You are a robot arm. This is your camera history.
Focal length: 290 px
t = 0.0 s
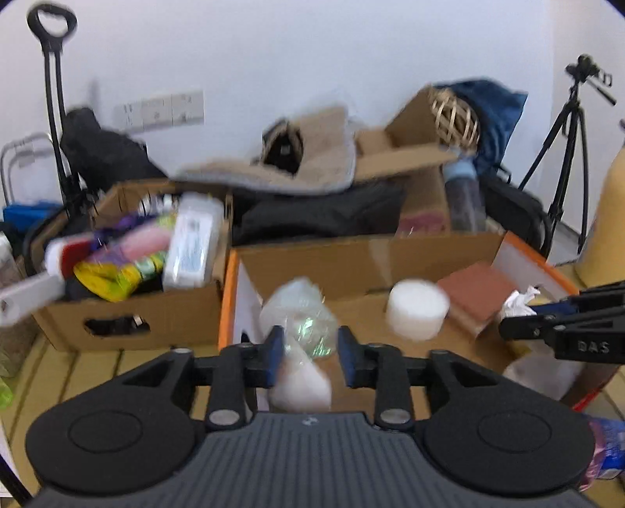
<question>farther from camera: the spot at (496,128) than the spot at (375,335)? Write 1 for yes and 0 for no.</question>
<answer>1</answer>
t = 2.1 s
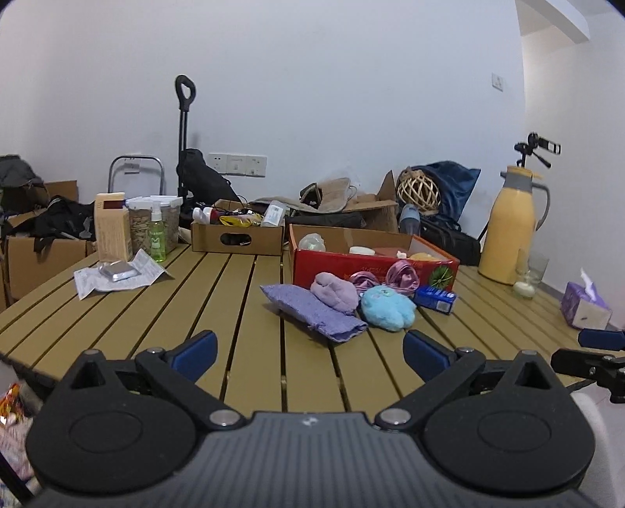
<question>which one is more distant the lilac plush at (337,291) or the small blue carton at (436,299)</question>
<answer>small blue carton</answer>
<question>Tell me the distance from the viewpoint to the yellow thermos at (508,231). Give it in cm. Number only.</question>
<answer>60.8</answer>
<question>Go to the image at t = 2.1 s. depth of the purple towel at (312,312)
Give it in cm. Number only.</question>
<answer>35.9</answer>
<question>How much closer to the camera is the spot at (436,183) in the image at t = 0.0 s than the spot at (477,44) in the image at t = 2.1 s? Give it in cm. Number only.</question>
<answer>58.1</answer>
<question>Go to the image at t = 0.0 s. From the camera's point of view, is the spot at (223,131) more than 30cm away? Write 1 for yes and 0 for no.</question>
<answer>1</answer>
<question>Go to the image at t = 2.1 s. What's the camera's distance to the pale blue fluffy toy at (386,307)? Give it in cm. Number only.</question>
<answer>39.3</answer>
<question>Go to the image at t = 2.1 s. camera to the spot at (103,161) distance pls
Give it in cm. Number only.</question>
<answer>105.7</answer>
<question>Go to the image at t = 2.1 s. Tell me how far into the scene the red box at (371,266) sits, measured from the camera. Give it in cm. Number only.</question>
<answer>49.4</answer>
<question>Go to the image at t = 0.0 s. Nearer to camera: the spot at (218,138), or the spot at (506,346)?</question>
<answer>spot at (506,346)</answer>
